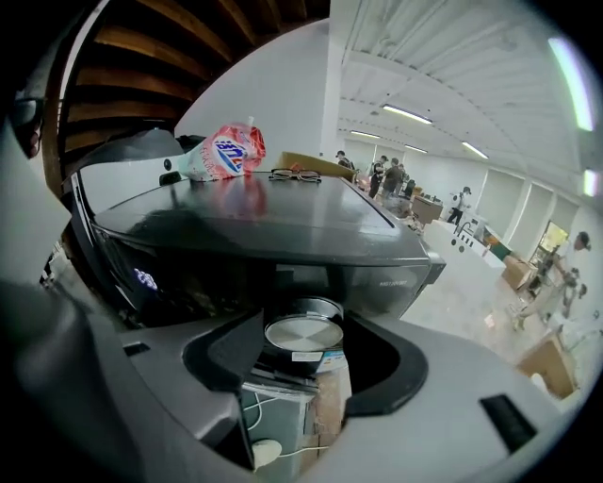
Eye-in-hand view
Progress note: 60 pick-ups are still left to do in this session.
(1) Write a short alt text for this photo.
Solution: A fisheye view from a gripper facing a black appliance with a red and white bag on top, with people working in a bright room behind it.
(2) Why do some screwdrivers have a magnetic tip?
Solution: A magnetic tip holds a steel screw in place so it is less likely to fall off while being driven.
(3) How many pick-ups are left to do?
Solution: There are 60 pick-ups left to do.
(4) Give the depth of pixel (365, 137) relative to the camera. [mm] Roughly is fine.
Solution: about 4943 mm
(5) How far away from the viewer does pixel (242, 119) sit in mm? Roughly is fine.
Solution: about 1122 mm
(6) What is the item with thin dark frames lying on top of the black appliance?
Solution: It is a pair of glasses.
(7) Does the dial at (303, 333) or pixel (417, 163) sit farther from the camera?
Solution: pixel (417, 163)
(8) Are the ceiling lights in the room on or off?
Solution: The ceiling lights are on.
(9) Nearer to camera: pixel (317, 110), or pixel (200, 239)?
Solution: pixel (200, 239)
